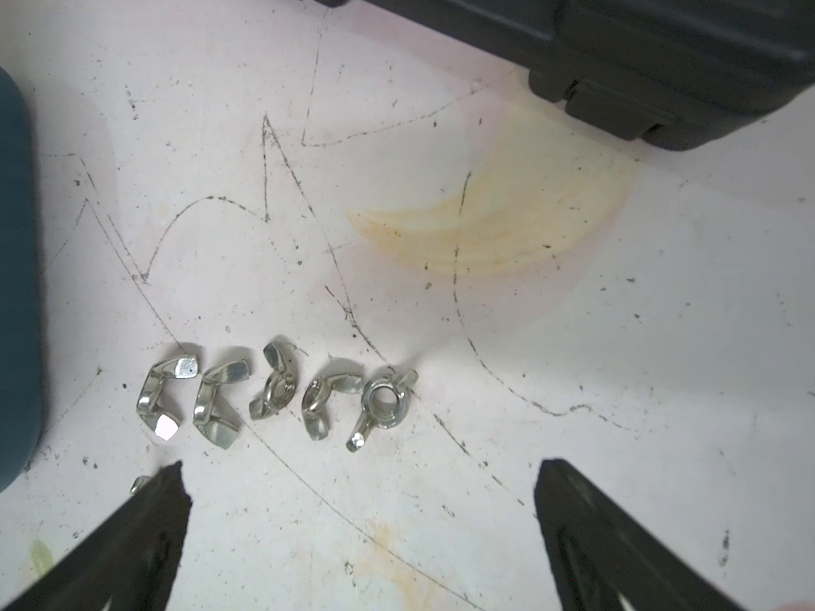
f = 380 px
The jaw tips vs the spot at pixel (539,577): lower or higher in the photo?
The jaw tips are higher in the photo.
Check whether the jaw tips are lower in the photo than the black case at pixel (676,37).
Yes.
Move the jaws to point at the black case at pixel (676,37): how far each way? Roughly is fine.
I'd say 3 in to the right and 4 in up.
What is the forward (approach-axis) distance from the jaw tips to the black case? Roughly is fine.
Close to 2 in.
